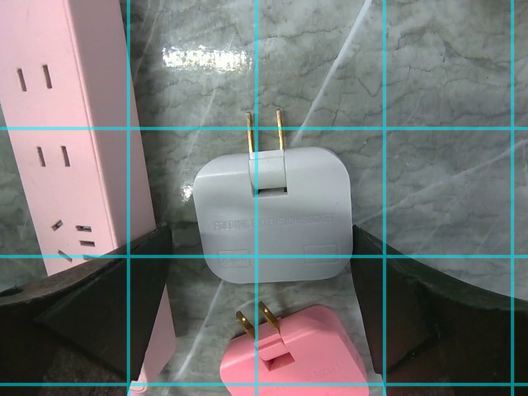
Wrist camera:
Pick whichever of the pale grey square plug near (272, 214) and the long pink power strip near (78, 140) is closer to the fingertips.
The pale grey square plug
